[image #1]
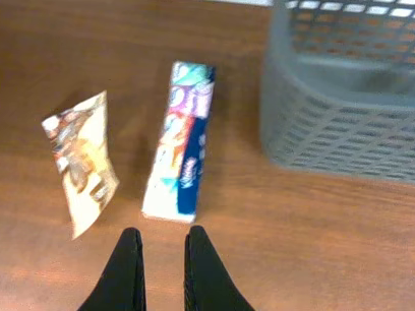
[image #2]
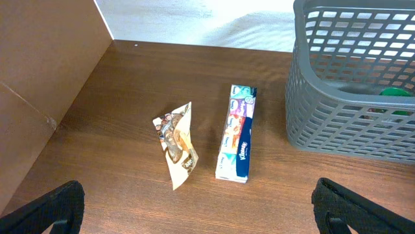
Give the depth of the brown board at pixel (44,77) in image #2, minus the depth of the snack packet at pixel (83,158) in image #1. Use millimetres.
75 millimeters

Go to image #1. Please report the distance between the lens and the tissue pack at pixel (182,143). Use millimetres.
503 millimeters

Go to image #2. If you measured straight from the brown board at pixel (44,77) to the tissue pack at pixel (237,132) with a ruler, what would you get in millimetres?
541 millimeters

